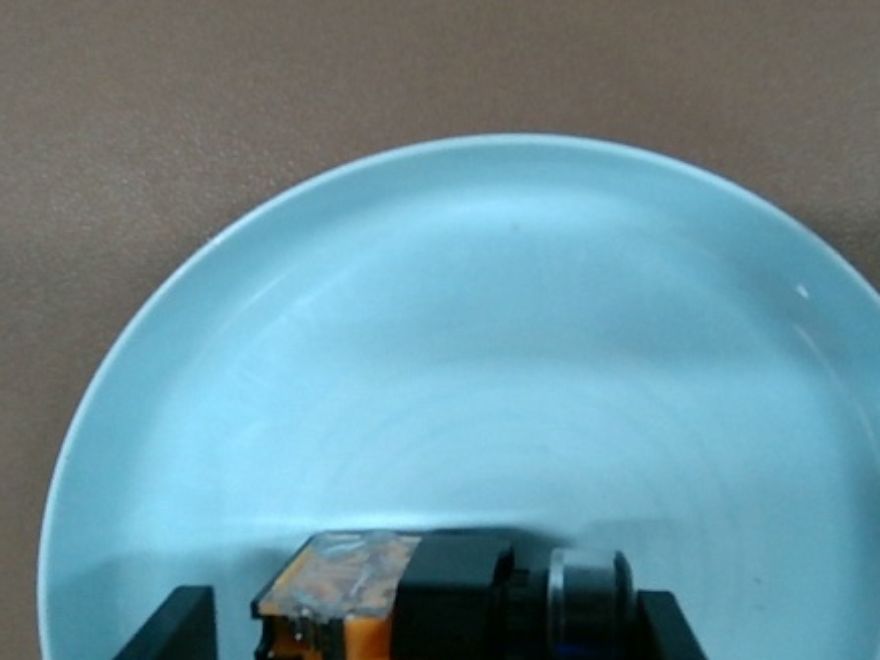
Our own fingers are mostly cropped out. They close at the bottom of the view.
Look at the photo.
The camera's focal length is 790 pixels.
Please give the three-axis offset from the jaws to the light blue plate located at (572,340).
3.0 centimetres to the right, 6.3 centimetres up, 0.1 centimetres back
